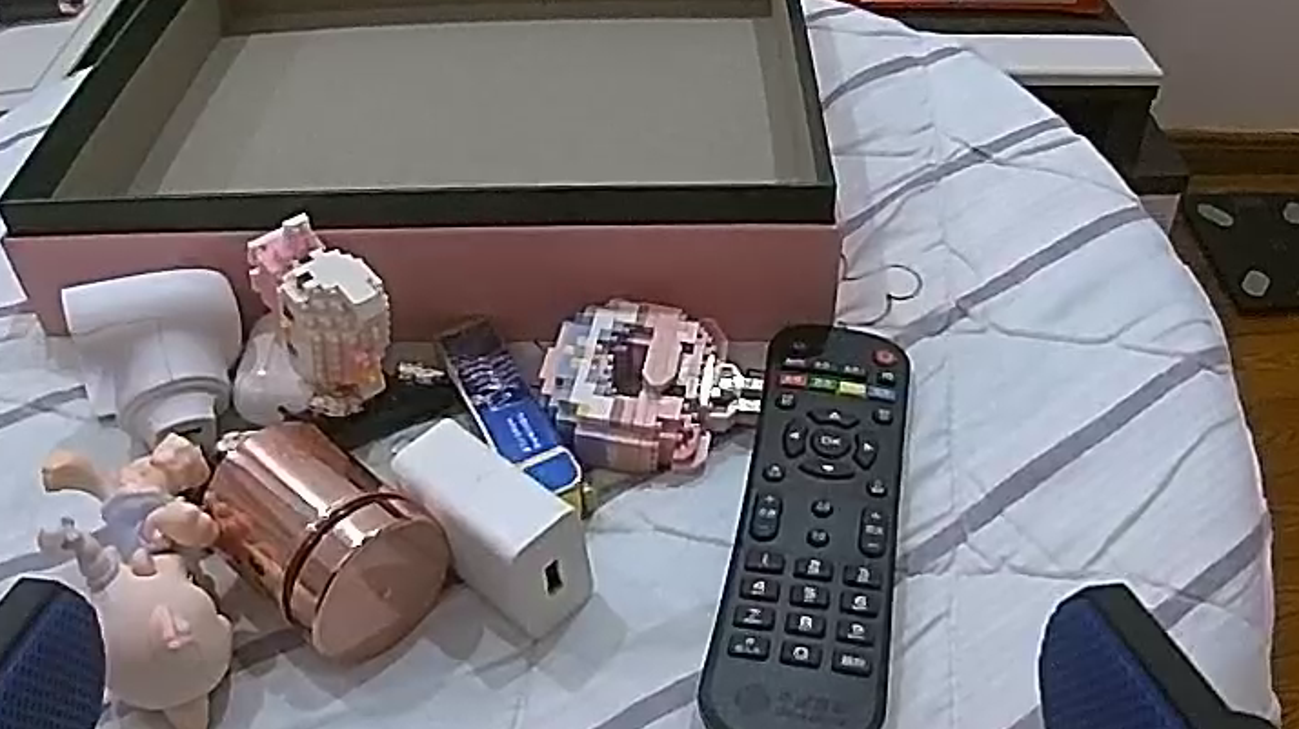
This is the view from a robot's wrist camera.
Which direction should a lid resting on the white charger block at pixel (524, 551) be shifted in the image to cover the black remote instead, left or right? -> right
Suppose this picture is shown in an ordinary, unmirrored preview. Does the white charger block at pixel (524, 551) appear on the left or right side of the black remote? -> left
